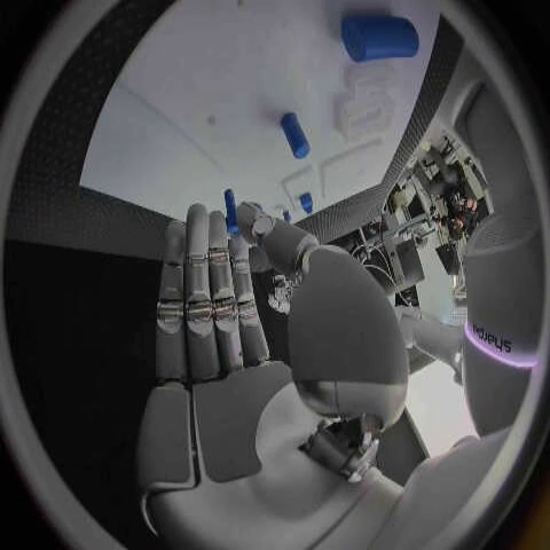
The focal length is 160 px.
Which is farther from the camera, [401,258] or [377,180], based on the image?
[401,258]

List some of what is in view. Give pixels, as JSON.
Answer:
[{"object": "small blue peg", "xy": [230, 211]}]

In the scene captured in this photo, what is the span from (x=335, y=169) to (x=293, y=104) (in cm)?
13.9

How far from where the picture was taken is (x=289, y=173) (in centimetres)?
21.3

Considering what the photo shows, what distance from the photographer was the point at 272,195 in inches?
9.89

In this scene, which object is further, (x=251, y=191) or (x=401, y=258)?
(x=401, y=258)

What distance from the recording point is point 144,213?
0.17m

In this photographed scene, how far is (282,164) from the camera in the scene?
19.2 centimetres

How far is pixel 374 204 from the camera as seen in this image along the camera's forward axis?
1.473ft

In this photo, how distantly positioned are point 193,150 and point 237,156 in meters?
0.05

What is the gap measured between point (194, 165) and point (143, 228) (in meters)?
0.13

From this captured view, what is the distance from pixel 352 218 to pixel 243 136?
49.6 cm

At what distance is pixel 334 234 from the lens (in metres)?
0.64

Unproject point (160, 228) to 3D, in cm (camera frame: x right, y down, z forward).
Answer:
(-18.4, -5.9, 21.0)

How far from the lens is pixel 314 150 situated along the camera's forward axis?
0.18 meters

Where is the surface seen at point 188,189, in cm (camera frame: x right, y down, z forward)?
(-10.9, -8.7, 17.0)

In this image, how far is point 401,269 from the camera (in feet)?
3.16

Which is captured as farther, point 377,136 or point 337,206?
point 337,206
